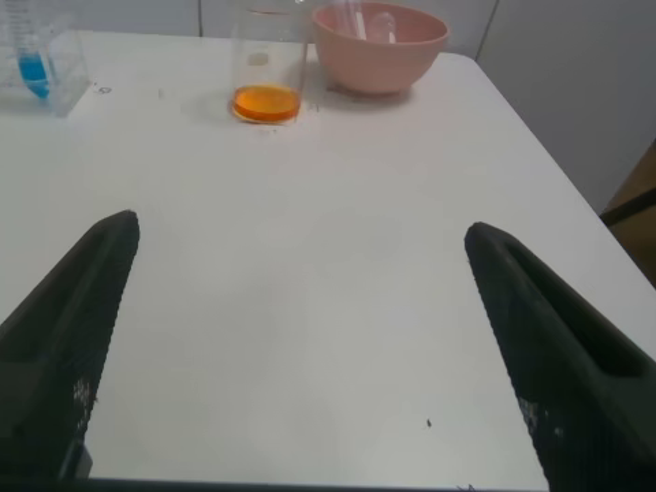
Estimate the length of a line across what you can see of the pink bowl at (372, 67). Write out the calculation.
True size ≈ 13.0 cm
Edges: (316, 47), (443, 47)
Apparent size = 443 - 316 = 127 px
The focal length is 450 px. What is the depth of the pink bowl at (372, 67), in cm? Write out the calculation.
Distance = focal length × true size / apparent size = 450 × 13.0 / 127 = 46.1 cm
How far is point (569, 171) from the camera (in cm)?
81.8
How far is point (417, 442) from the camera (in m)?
0.223
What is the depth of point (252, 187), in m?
0.372
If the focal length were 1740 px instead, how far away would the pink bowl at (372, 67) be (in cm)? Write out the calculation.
Distance = focal length × true size / apparent size = 1740 × 13.0 / 127 = 178.1 cm
